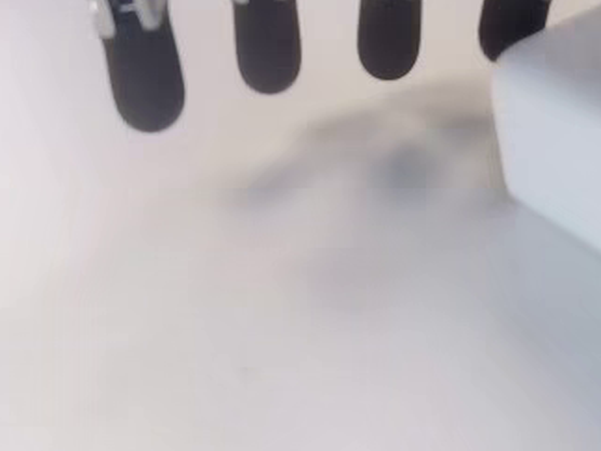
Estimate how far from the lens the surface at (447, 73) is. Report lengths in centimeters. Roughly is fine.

18 cm

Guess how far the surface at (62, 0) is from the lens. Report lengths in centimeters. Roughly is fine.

34 cm

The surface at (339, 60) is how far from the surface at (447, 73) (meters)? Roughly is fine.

0.03 m

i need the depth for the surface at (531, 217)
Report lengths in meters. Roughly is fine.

0.12 m

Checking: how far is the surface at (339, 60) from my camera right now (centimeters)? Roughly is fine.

20 cm

